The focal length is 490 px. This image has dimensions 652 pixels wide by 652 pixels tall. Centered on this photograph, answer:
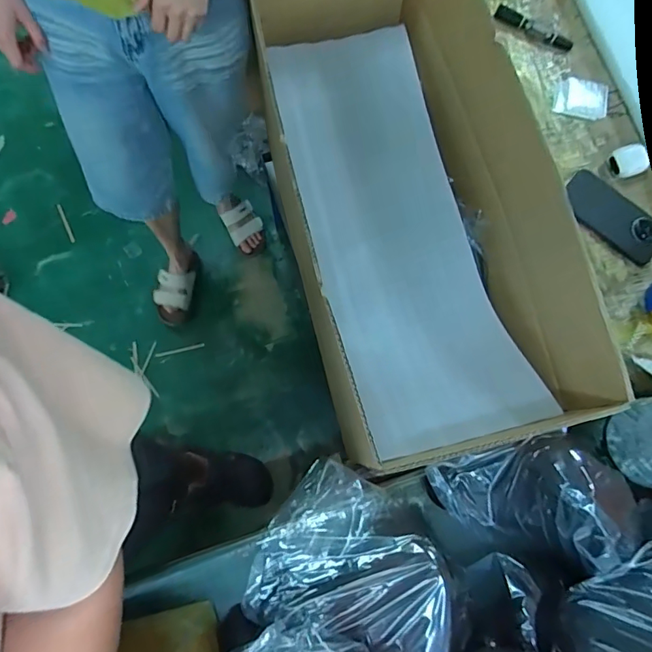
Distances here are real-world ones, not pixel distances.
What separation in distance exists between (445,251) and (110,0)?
59.2cm

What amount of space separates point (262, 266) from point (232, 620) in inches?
40.74

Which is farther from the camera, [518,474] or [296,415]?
[296,415]

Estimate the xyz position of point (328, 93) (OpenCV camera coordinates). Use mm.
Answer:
(5, -414, 863)

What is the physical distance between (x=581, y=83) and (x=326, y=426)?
3.350 feet

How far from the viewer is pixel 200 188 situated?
3.599 feet

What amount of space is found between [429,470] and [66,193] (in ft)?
4.825

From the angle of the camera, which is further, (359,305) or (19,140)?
(19,140)

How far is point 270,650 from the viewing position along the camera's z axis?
0.570 metres

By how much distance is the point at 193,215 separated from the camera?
4.959 feet

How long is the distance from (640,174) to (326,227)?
1.630 feet

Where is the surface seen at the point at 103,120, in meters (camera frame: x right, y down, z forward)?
(-0.404, -0.373, 0.882)

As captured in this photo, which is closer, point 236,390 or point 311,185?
point 311,185

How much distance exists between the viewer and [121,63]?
77.3 cm

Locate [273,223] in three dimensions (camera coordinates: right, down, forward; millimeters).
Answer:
(-170, -332, 1566)

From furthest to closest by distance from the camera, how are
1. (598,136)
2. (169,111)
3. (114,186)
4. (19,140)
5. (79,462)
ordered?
(19,140)
(114,186)
(169,111)
(598,136)
(79,462)

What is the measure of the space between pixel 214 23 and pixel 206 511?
1.159 m

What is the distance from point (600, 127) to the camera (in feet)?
2.548

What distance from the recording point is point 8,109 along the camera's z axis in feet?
5.321

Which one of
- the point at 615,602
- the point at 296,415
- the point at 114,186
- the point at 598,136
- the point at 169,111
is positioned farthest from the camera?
the point at 296,415

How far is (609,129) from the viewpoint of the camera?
77.5cm

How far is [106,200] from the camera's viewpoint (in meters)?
1.065

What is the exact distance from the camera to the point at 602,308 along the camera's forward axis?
71.3 centimetres
